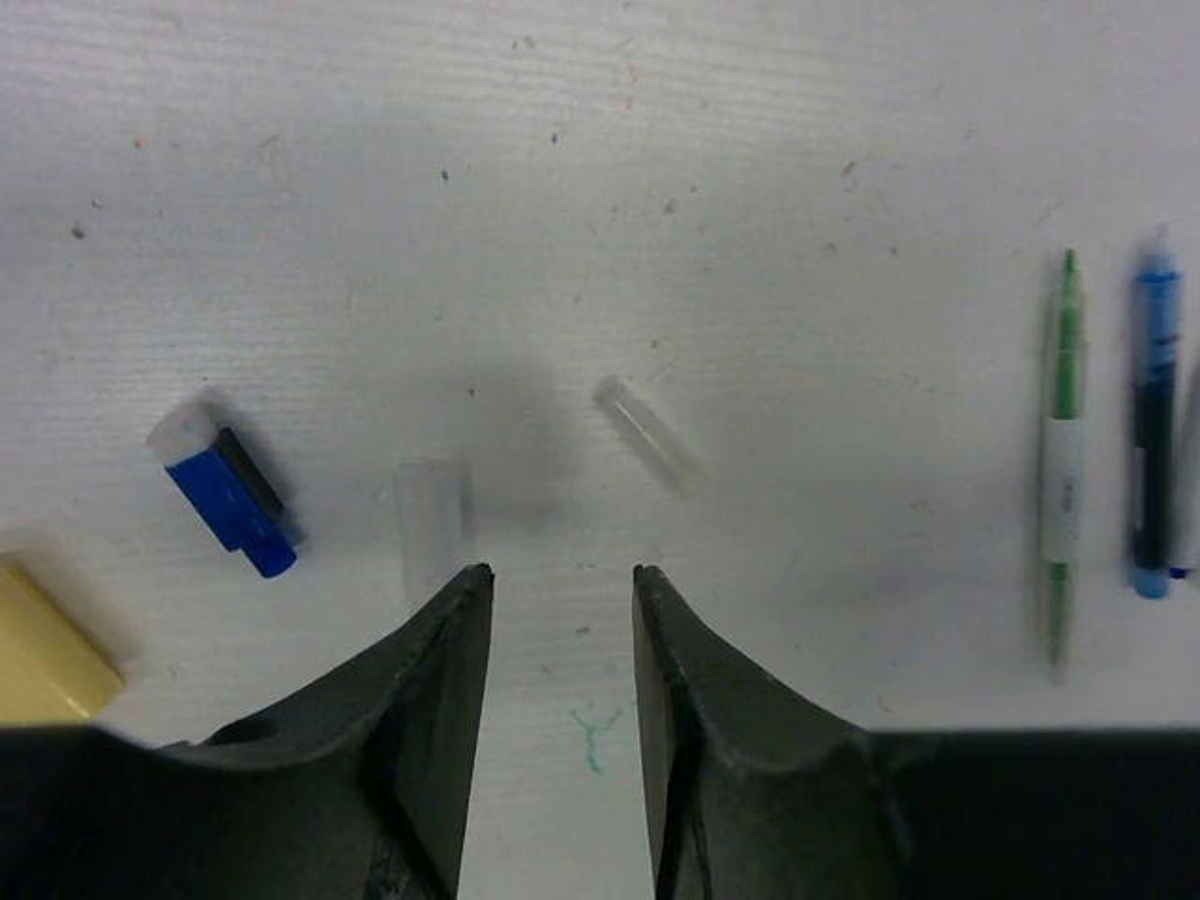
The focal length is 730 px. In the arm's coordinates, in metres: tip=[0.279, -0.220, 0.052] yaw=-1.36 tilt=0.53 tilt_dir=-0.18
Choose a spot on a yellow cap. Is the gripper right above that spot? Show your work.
Yellow cap: pixel (49, 647)
Spot straight below the gripper: (544, 501)
Gap right in the image ≈ -0.109 m
Gap up in the image ≈ -0.019 m
Image right, in the arm's axes = (cos(yaw), sin(yaw)) = (cos(-1.36), sin(-1.36)) = (0.209, -0.978)
Image up, in the arm's axes = (-sin(yaw), cos(yaw)) = (0.978, 0.209)
Move = gap right × image right + gap up × image up = -0.109 × (0.209, -0.978) + (-0.019) × (0.978, 0.209) = (-0.041, 0.103) m
New position = tip + move = (0.279, -0.220) + (-0.041, 0.103) = (0.238, -0.117) m
Length of the move = √((-0.041)² + 0.103²) = 0.111 m
Lined up (within 0.02 m)? 0.111 ≥ 0.02, so no
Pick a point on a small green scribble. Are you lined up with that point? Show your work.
Small green scribble: pixel (593, 732)
Spot straight below the gripper: (544, 501)
Gap right in the image ≈ 0.013 m
Gap up in the image ≈ -0.075 m
Image right, in the arm's axes = (cos(yaw), sin(yaw)) = (cos(-1.36), sin(-1.36)) = (0.209, -0.978)
Image up, in the arm's axes = (-sin(yaw), cos(yaw)) = (0.978, 0.209)
Move = gap right × image right + gap up × image up = 0.013 × (0.209, -0.978) + (-0.075) × (0.978, 0.209) = (-0.071, -0.028) m
New position = tip + move = (0.279, -0.220) + (-0.071, -0.028) = (0.208, -0.248) m
Length of the move = √((-0.071)² + (-0.028)²) = 0.076 m
Lined up (within 0.02 m)? 0.076 ≥ 0.02, so no
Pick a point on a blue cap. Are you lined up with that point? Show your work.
Blue cap: pixel (225, 497)
Spot straight below the gripper: (544, 501)
Gap right in the image ≈ -0.069 m
Gap up in the image ≈ 0.013 m
Image right, in the arm's axes = (cos(yaw), sin(yaw)) = (cos(-1.36), sin(-1.36)) = (0.209, -0.978)
Image up, in the arm's axes = (-sin(yaw), cos(yaw)) = (0.978, 0.209)
Move = gap right × image right + gap up × image up = -0.069 × (0.209, -0.978) + 0.013 × (0.978, 0.209) = (-0.002, 0.070) m
New position = tip + move = (0.279, -0.220) + (-0.002, 0.070) = (0.277, -0.150) m
Length of the move = √((-0.002)² + 0.070²) = 0.070 m
Lined up (within 0.02 m)? 0.070 ≥ 0.02, so no
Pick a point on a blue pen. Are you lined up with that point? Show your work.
Blue pen: pixel (1154, 432)
Spot straight below the gripper: (544, 501)
Gap right in the image ≈ 0.183 m
Gap up in the image ≈ 0.008 m
Image right, in the arm's axes = (cos(yaw), sin(yaw)) = (cos(-1.36), sin(-1.36)) = (0.209, -0.978)
Image up, in the arm's axes = (-sin(yaw), cos(yaw)) = (0.978, 0.209)
Move = gap right × image right + gap up × image up = 0.183 × (0.209, -0.978) + 0.008 × (0.978, 0.209) = (0.046, -0.177) m
New position = tip + move = (0.279, -0.220) + (0.046, -0.177) = (0.325, -0.397) m
Length of the move = √(0.046² + (-0.177)²) = 0.183 m
Lined up (within 0.02 m)? 0.183 ≥ 0.02, so no
